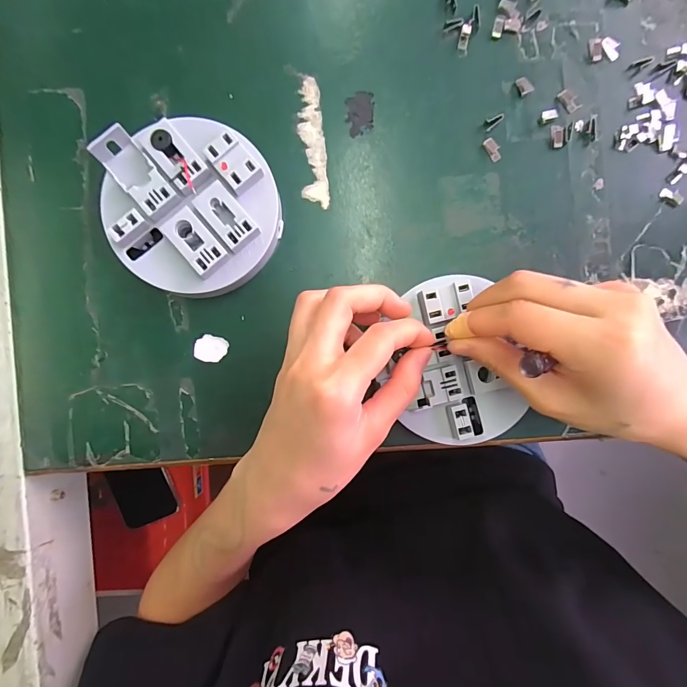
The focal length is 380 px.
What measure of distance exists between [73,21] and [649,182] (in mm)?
386

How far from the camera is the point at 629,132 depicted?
0.26 meters

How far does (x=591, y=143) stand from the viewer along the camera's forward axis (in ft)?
0.85

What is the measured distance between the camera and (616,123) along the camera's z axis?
26.3cm

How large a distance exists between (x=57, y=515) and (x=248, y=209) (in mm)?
250

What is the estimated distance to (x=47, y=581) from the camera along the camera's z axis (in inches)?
9.47

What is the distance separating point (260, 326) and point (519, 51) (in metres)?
0.25

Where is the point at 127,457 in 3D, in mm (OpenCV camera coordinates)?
(-139, 74, 236)

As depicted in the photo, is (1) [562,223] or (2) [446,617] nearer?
(2) [446,617]

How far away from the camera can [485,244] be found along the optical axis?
255mm

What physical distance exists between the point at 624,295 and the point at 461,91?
17.9 centimetres

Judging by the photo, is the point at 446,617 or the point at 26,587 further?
the point at 26,587

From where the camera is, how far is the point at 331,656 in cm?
18.5

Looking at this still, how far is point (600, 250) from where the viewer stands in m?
0.26

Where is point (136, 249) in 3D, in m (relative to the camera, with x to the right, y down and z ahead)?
(-0.129, -0.058, 0.238)

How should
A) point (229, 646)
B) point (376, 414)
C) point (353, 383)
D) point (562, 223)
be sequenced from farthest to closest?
point (562, 223) → point (229, 646) → point (376, 414) → point (353, 383)

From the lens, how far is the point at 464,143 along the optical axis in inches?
10.20

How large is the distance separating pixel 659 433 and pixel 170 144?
302 millimetres

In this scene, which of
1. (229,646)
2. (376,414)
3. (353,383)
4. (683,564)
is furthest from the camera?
(683,564)

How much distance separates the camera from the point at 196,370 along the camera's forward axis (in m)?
0.24

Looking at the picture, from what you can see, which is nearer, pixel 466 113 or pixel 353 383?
pixel 353 383

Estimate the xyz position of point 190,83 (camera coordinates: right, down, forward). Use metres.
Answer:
(-0.098, -0.164, 0.252)

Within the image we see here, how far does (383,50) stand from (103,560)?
571mm
